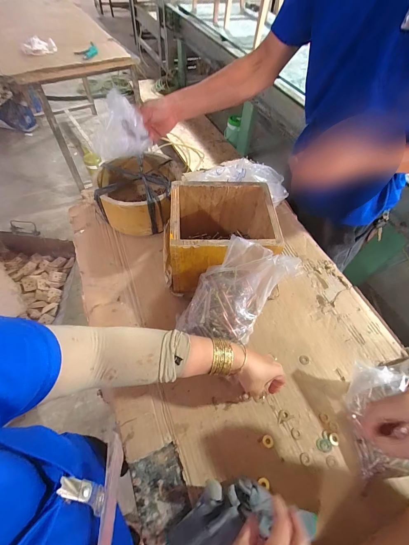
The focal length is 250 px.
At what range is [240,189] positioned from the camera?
54.5cm

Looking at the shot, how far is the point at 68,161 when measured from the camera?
1.643m

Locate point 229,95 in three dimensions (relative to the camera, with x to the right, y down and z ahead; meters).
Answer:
(0.064, -0.455, 0.636)

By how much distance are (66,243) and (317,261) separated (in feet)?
4.307

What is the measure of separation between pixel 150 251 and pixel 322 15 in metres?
0.634

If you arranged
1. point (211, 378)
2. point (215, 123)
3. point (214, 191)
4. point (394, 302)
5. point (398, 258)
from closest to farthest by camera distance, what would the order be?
point (211, 378)
point (214, 191)
point (398, 258)
point (394, 302)
point (215, 123)

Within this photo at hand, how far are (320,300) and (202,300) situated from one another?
30.9 cm

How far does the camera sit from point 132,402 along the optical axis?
0.453m

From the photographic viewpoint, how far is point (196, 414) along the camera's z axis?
44.9 centimetres

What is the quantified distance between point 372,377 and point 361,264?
1.178m

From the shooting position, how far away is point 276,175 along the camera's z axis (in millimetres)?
733

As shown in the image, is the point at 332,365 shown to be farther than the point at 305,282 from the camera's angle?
No

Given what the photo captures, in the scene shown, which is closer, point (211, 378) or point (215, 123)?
point (211, 378)

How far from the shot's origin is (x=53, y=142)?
2268 mm

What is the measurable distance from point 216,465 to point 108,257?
0.502m

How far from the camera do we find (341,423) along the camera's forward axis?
455 mm

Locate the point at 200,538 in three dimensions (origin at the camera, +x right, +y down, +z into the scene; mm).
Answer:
(-5, 373, 348)

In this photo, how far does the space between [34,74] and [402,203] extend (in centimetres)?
188.6

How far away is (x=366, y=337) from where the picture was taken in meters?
0.554

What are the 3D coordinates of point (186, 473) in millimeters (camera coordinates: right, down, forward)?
(-30, 326, 404)

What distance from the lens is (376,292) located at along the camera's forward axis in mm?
1649

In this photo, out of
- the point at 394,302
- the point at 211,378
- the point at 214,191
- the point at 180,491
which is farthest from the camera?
the point at 394,302
